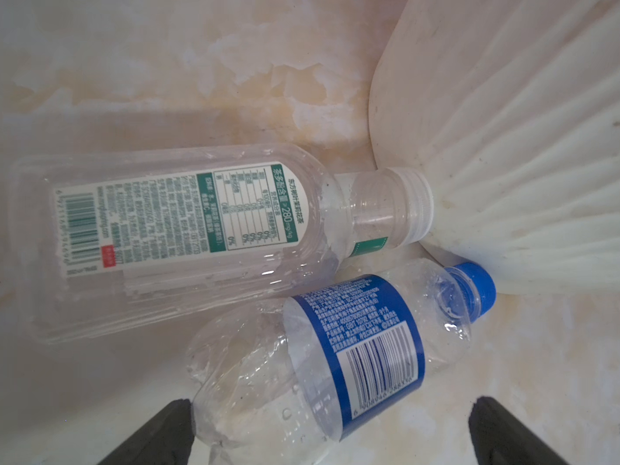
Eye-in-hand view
Prompt: To get the green-and-white label at (143, 221) farther from the gripper, should someone slide it left or right in the camera image?
Response: Left

Prompt: To find the green label at (204, 179) in a copy of this photo flipped top-to-bottom, should you look on the left or right?
Response: Left

